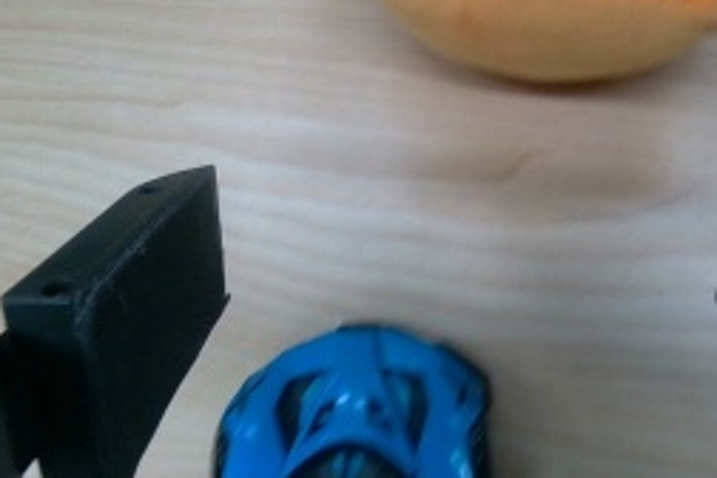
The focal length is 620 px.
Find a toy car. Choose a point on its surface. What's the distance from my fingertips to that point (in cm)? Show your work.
Where the fingertips would meet: pixel (457, 208), depth ≈ 11.2 cm
Toy car: pixel (357, 431), depth ≈ 14.6 cm
Forward = object depth − fingertip depth = 14.6 − 11.2 = 3.4 cm
Right of the fingertips ≈ -2.1 cm
Down from the fingertips ≈ 5.5 cm
Straight-line distance = √(forward² + right² + down²) = √(3.4² + (-2.1)² + 5.5²) = 6.8 cm
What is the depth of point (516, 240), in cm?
18.7
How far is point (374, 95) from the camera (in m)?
0.22
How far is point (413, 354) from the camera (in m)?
0.16
